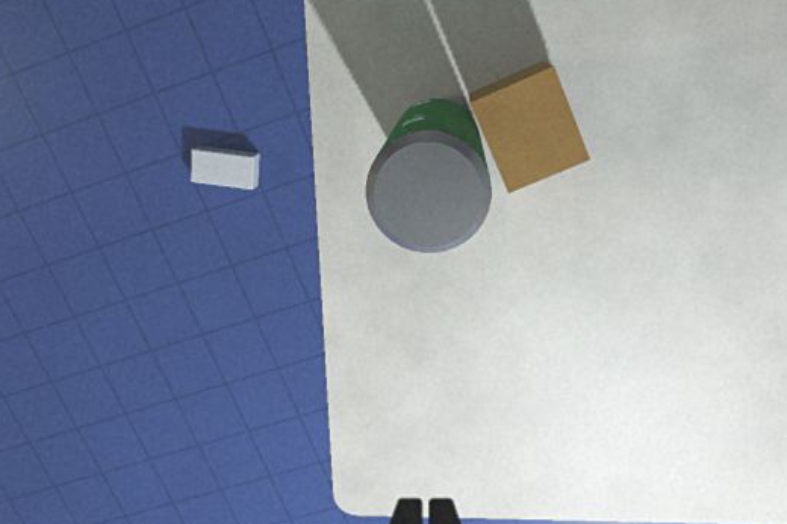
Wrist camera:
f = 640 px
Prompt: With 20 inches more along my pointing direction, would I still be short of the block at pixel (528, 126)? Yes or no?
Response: no

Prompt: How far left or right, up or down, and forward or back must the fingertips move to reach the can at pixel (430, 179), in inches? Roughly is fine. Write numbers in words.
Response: right zero inches, up one inch, forward seven inches

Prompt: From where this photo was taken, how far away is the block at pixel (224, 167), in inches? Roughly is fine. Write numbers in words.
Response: fifteen inches

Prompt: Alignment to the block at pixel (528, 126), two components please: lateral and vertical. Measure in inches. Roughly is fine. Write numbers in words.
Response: right two inches, up one inch

